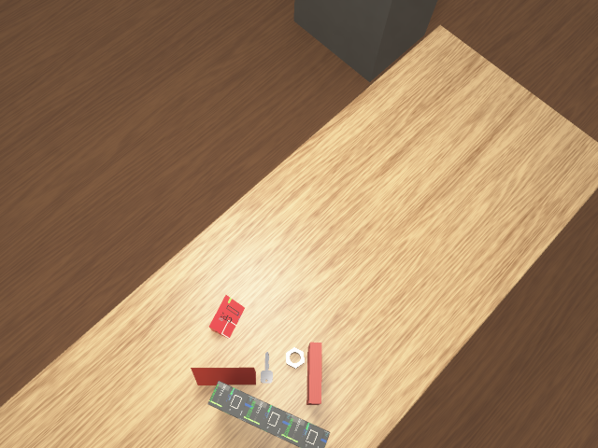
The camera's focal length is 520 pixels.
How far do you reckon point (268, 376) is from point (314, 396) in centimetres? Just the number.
11.1
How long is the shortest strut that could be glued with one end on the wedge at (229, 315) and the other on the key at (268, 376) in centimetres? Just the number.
7.3
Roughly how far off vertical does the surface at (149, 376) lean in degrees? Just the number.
90
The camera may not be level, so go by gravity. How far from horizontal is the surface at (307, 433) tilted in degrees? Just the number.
0
